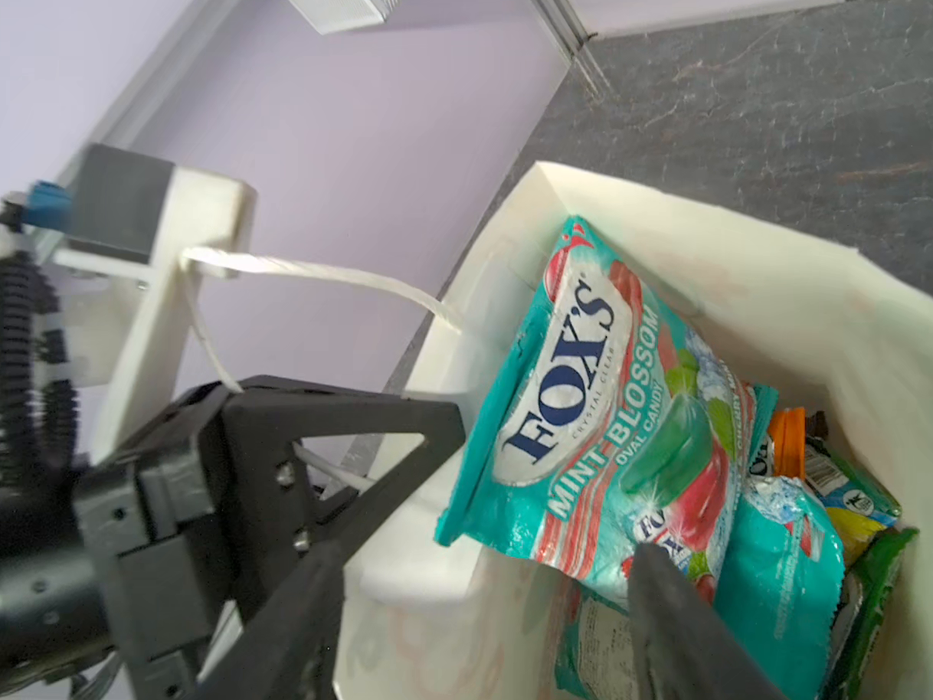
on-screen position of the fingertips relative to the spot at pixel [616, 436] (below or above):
below
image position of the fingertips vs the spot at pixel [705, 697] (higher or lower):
higher
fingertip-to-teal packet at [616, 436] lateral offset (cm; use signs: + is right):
5.0
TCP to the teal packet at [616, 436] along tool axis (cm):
8.2
